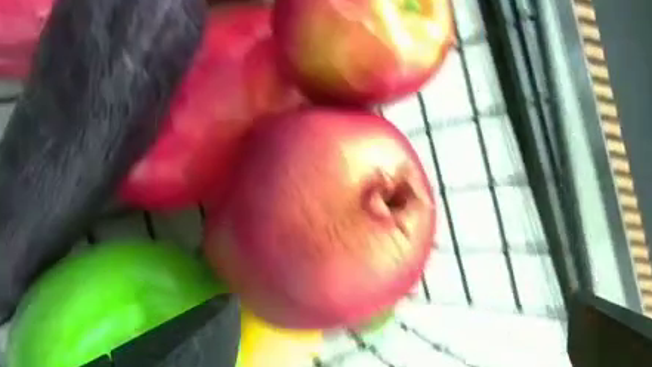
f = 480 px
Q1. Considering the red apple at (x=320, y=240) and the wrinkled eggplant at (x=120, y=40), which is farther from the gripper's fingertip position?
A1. The wrinkled eggplant.

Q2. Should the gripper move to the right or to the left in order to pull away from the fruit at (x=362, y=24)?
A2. Right.

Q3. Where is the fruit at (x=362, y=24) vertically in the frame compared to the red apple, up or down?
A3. Up.

